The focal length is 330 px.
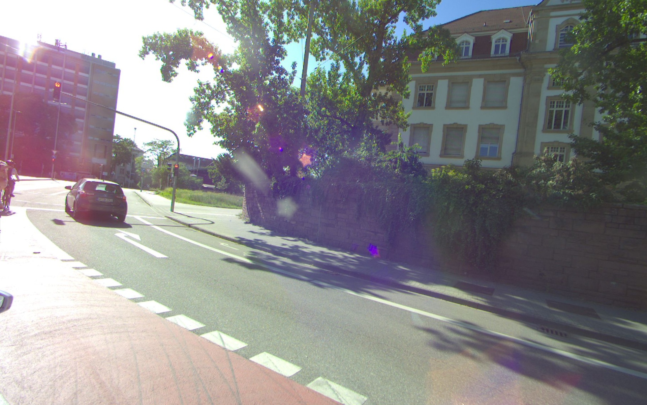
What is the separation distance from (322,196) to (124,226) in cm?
775

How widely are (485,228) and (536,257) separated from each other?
145 cm

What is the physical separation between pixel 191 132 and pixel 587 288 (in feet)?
57.9

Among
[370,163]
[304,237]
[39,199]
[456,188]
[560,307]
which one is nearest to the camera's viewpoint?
[560,307]

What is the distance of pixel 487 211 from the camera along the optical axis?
362 inches

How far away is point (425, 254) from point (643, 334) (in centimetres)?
525

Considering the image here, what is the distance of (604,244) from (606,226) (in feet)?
1.42

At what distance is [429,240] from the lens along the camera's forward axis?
34.5 feet

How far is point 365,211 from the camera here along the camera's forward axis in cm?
1183

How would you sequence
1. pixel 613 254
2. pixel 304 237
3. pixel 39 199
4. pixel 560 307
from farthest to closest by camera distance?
pixel 39 199 > pixel 304 237 > pixel 613 254 > pixel 560 307

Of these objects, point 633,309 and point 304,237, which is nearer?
point 633,309

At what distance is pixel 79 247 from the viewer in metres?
7.44

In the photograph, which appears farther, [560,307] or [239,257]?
[239,257]

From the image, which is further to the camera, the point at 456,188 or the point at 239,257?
the point at 456,188

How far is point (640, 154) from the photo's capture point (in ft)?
34.9

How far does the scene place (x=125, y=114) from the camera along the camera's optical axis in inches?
768

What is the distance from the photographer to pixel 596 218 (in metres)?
8.24

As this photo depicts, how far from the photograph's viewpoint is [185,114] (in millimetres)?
16988

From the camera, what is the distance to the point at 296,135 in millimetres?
16585

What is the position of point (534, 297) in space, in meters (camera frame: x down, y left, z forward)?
(1.99, -5.06, 8.04)

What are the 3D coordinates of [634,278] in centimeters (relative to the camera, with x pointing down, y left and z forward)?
(152, -731, 787)

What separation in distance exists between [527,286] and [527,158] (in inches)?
882

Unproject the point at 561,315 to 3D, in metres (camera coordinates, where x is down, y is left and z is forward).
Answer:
(2.02, -4.78, 6.71)
